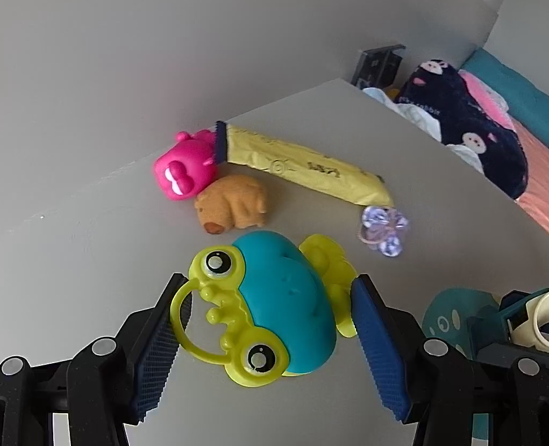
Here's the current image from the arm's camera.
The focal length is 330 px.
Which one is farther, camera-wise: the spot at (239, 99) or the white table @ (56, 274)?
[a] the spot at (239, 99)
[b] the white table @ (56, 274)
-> [a]
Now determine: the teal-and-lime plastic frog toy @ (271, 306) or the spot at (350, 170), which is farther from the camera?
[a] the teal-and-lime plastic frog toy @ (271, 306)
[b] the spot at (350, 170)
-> [b]
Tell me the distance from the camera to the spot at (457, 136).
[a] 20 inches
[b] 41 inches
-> [a]
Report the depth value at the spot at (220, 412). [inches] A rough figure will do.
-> 6 inches
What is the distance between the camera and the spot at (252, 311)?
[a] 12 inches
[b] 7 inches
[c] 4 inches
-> [c]
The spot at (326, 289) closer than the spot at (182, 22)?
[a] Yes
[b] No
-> [a]
